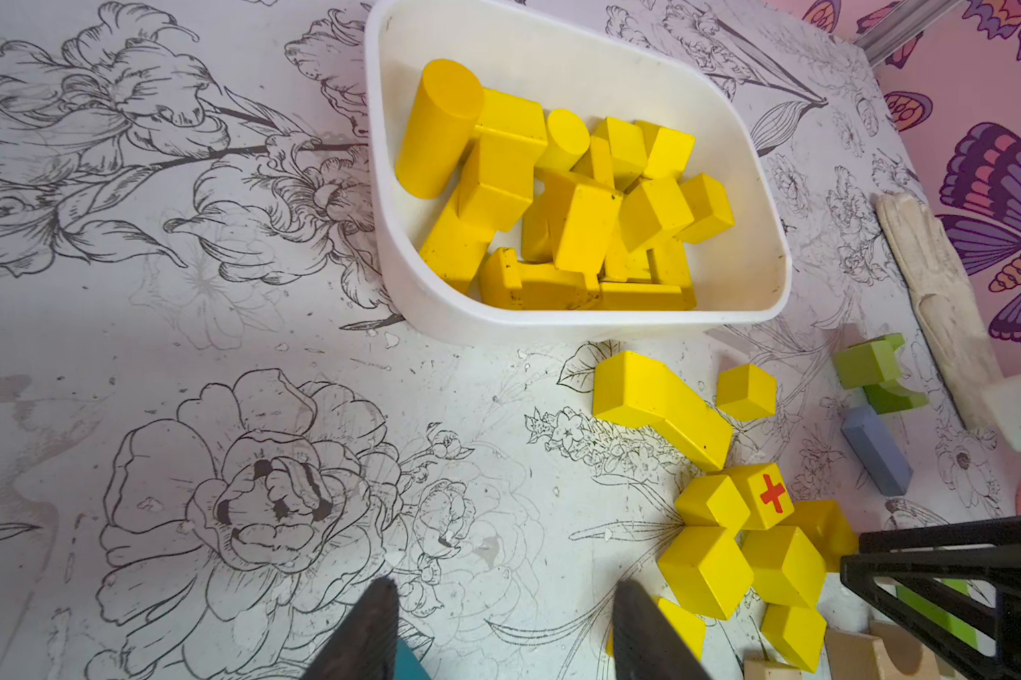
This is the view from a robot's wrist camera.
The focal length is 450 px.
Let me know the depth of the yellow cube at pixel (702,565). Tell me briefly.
The range from the camera to the yellow cube at pixel (702,565) is 224 millimetres.
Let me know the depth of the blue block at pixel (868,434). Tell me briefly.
The range from the camera to the blue block at pixel (868,434) is 339 millimetres.
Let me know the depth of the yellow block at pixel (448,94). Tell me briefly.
The range from the camera to the yellow block at pixel (448,94) is 199 millimetres.
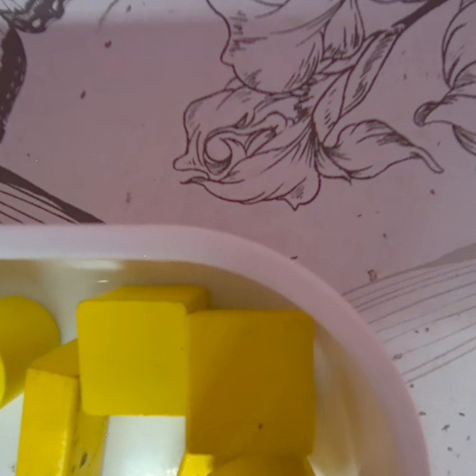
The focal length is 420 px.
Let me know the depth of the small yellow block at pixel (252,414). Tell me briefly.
The range from the camera to the small yellow block at pixel (252,414) is 97 millimetres.
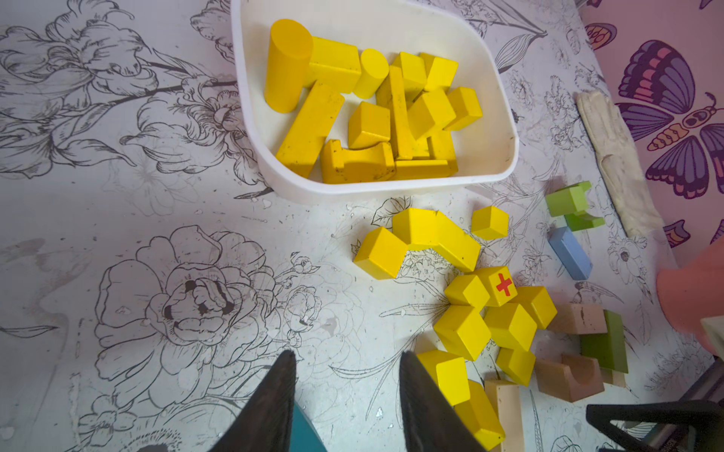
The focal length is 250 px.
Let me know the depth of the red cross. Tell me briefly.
The range from the camera to the red cross is 243 millimetres.
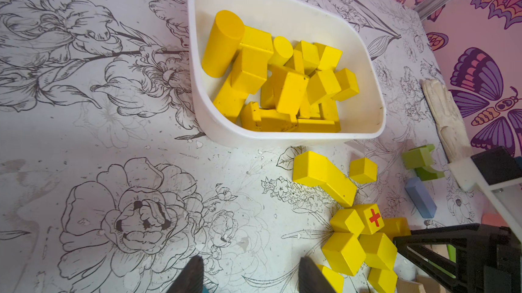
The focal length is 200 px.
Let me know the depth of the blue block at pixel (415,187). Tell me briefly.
The range from the camera to the blue block at pixel (415,187) is 335 millimetres.
